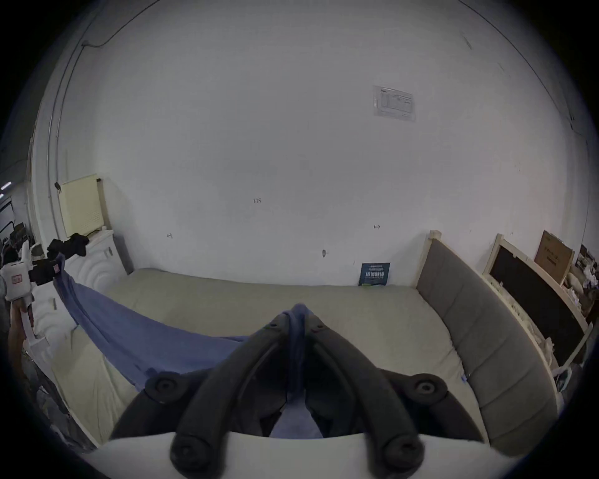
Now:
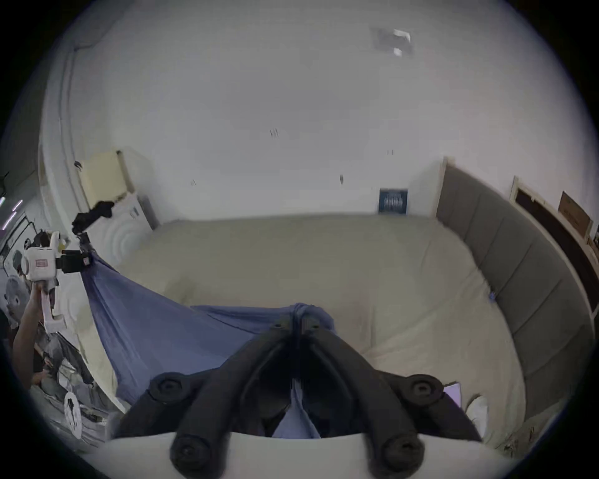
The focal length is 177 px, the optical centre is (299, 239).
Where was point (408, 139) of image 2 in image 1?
[397, 213]
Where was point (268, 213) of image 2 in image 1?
[245, 279]
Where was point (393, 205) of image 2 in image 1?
[374, 277]
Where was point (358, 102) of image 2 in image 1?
[349, 173]
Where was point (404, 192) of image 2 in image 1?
[386, 264]
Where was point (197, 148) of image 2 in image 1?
[175, 201]
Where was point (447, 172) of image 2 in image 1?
[432, 245]
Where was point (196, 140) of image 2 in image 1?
[174, 192]
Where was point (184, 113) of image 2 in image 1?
[164, 158]
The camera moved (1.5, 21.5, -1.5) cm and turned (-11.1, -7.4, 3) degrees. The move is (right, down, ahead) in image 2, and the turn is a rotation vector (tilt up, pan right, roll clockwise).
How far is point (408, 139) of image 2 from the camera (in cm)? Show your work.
In image 1: (397, 213)
Lens distortion: too large to triangulate
Depth ≈ 72.6 cm
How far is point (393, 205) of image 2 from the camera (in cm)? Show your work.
In image 1: (374, 277)
Lens distortion: too large to triangulate
Depth ≈ 95.6 cm
